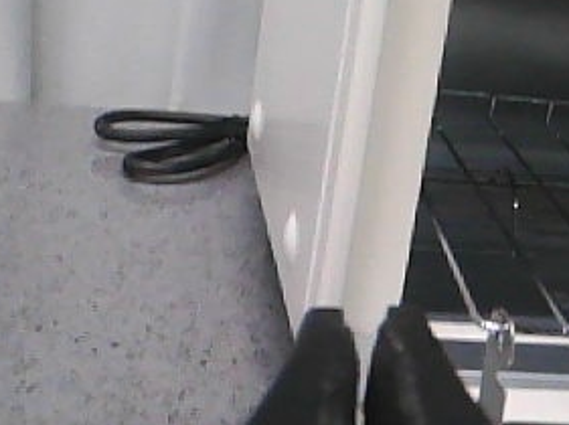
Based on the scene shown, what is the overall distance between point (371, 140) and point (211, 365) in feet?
0.402

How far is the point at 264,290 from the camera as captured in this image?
40.7 centimetres

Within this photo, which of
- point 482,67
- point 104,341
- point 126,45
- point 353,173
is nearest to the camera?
point 353,173

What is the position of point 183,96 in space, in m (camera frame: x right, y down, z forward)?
(-0.062, -0.071, 0.609)

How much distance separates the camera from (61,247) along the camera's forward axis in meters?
0.424

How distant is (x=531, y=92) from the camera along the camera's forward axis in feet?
1.641

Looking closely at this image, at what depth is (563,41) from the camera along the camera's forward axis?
493 millimetres

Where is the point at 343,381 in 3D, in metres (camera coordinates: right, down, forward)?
(0.005, 0.015, 0.094)

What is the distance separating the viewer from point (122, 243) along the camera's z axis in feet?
1.426

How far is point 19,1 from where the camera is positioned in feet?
1.886

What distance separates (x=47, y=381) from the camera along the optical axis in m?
0.335

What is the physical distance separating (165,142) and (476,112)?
16.6 cm

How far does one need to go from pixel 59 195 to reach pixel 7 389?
0.158 metres

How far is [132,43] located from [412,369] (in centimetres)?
53.5

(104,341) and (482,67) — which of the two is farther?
(482,67)

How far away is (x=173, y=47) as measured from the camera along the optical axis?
0.608m

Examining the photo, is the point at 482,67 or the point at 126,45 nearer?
the point at 482,67

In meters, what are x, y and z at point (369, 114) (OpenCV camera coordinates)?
(0.022, -0.026, 0.261)

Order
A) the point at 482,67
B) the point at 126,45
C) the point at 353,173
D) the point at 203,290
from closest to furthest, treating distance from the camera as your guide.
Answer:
1. the point at 353,173
2. the point at 203,290
3. the point at 482,67
4. the point at 126,45

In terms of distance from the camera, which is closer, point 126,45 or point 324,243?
point 324,243

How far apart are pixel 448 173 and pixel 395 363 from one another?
38.6cm

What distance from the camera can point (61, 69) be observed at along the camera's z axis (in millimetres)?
611

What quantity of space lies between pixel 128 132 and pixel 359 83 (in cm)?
29.2
